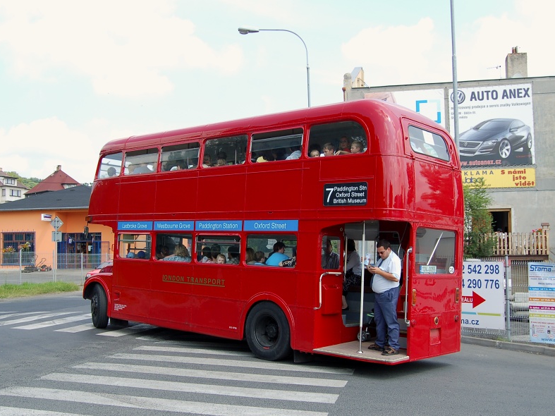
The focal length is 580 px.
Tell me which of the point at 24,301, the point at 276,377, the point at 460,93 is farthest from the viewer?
the point at 460,93

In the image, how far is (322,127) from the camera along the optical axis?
362 inches

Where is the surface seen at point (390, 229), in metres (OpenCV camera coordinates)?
(1.86, 0.35, 9.59)

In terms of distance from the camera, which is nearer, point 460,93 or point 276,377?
point 276,377

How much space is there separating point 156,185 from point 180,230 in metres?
1.22

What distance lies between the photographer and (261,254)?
1004cm

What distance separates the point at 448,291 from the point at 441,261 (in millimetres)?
502

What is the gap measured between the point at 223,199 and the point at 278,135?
65.8 inches

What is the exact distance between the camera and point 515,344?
11.9 meters

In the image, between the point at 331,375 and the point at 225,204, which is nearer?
the point at 331,375

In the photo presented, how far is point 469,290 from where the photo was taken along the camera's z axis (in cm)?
1282

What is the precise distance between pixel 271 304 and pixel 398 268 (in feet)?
7.44

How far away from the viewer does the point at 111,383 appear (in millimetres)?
7917

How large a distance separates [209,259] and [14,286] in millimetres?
18513

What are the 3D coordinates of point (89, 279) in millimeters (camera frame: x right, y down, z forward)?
(-4452, 1692, 13811)

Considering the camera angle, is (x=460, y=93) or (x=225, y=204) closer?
(x=225, y=204)

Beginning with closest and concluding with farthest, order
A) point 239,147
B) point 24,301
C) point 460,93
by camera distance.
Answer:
point 239,147 < point 24,301 < point 460,93

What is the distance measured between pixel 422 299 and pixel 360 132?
2.66 m

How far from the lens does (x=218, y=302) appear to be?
10.6 meters

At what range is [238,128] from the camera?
34.5ft

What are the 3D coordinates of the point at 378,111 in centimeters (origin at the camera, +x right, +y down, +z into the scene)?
(148, -141, 856)

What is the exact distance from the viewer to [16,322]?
14.7m

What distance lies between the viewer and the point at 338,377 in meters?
8.43
